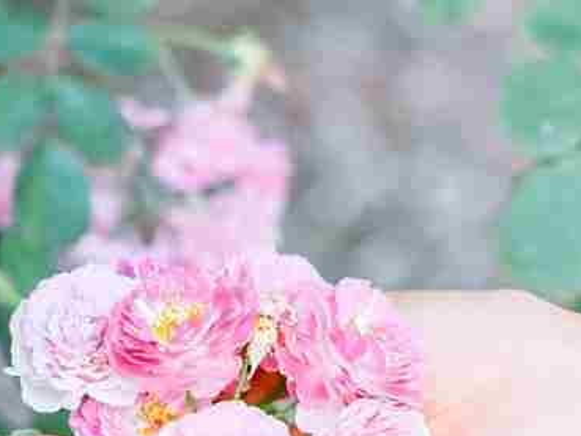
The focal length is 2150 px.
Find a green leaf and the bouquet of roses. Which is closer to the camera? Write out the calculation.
Green leaf: at (564, 230), depth: about 73.3 cm
Bouquet of roses: at (235, 395), depth: about 58.7 cm
Depths: 58.7 < 73.3
Closer: bouquet of roses
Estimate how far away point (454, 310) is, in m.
0.65
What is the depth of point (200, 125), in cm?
78.6
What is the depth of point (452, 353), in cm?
64.1
